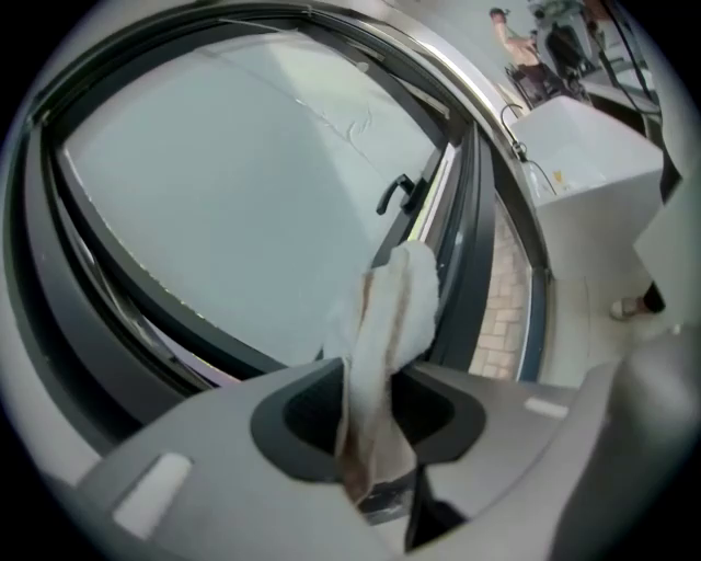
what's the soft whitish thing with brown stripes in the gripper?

it's a piece of cloth, like a small towel or rag.

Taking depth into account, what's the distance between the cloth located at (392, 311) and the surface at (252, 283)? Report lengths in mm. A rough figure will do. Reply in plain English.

Straight-line distance, the cloth located at (392, 311) to the surface at (252, 283): 163 mm.

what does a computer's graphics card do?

it processes and produces the images shown on the screen.

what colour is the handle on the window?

black

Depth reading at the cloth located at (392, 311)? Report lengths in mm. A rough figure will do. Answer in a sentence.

The cloth located at (392, 311) lies at roughly 98 mm from the camera.

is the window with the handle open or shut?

it's open, swung out from its frame.

